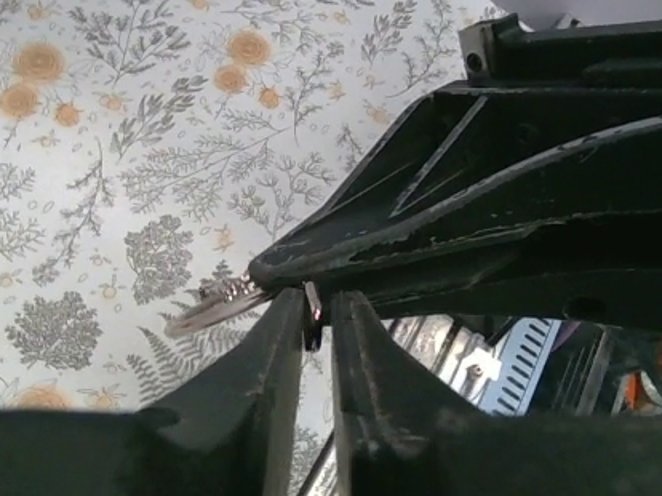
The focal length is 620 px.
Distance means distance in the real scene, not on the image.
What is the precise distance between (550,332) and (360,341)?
0.490 metres

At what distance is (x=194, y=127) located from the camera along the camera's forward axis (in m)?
0.531

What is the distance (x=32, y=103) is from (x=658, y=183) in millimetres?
496

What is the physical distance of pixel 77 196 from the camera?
48.2 centimetres

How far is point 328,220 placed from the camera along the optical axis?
167 mm

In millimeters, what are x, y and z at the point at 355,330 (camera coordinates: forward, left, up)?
(116, -5, -15)

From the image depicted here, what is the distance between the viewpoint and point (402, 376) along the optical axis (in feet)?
0.301

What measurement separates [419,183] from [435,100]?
0.034 metres

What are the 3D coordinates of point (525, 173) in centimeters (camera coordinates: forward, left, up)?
(13.6, -4.3, 1.6)

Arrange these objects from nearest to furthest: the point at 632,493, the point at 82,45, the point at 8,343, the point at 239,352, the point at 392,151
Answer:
the point at 632,493 < the point at 239,352 < the point at 392,151 < the point at 8,343 < the point at 82,45

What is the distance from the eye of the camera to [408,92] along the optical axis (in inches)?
23.98

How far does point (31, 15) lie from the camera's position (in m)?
0.525

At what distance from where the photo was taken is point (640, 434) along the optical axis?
0.034 meters

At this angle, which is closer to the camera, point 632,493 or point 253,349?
point 632,493

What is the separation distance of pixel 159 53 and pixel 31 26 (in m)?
0.108

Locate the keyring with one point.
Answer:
(312, 303)

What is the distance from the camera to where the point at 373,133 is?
1.903ft

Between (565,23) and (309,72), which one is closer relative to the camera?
(309,72)
